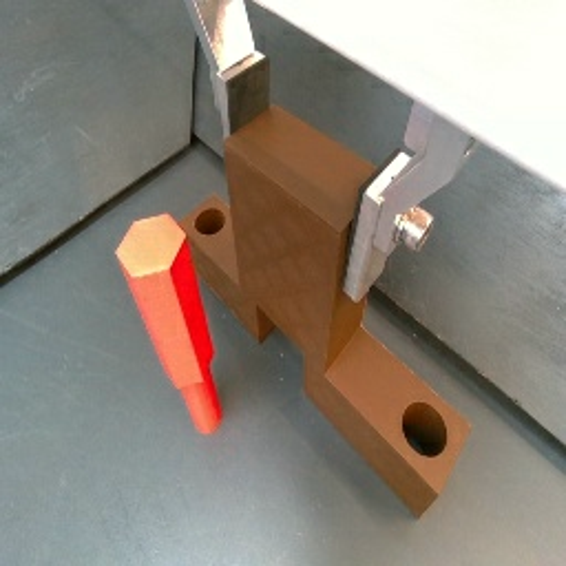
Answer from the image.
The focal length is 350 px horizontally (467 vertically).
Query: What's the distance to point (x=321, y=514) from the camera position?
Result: I'd estimate 164 mm.
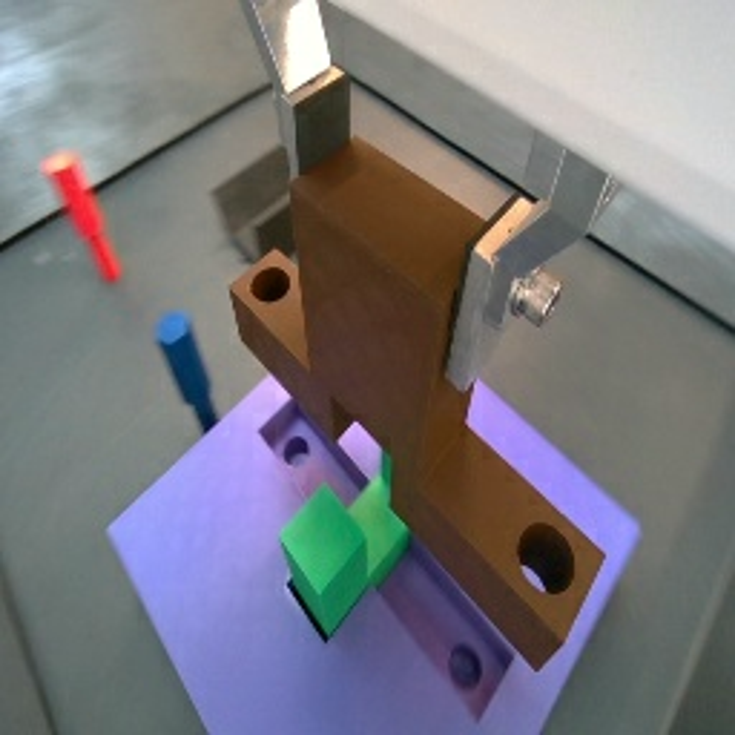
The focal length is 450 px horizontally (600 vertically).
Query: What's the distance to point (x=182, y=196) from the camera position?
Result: I'd estimate 521 mm.
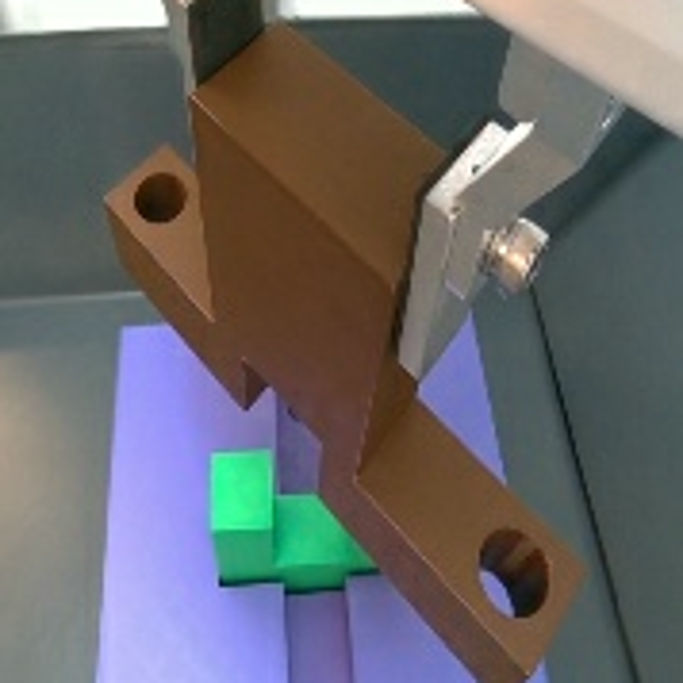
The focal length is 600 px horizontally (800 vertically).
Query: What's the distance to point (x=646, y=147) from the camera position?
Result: I'd estimate 439 mm.
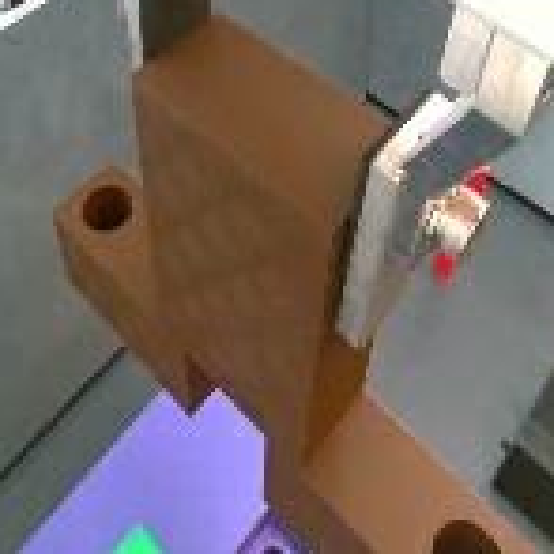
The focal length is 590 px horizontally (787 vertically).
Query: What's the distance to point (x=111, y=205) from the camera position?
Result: I'd estimate 243 mm.
